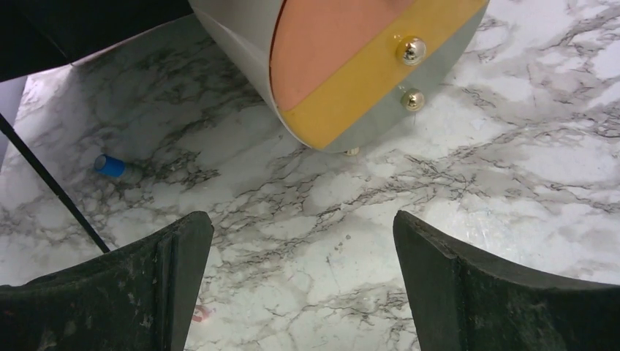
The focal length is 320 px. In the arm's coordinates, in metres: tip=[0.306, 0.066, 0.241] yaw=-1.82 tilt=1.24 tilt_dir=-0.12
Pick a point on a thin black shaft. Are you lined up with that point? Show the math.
Thin black shaft: at (24, 150)
Spot straight below the gripper: (379, 260)
Error right in the picture ≈ -0.335 m
Error up in the picture ≈ 0.109 m
Picture right, in the arm's axes = (cos(yaw), sin(yaw)) = (cos(-1.82), sin(-1.82)) = (-0.247, -0.969)
Picture up, in the arm's axes = (-sin(yaw), cos(yaw)) = (0.969, -0.247)
Move = error right * picture right + error up * picture up = -0.335 * (-0.247, -0.969) + 0.109 * (0.969, -0.247) = (0.188, 0.298) m
Goal = tip + move = (0.306, 0.066) + (0.188, 0.298) = (0.494, 0.364) m
Length of the move = sqrt(0.188^2 + 0.298^2) = 0.352 m
Lined up (within 0.02 m)? 0.352 >= 0.02, so no
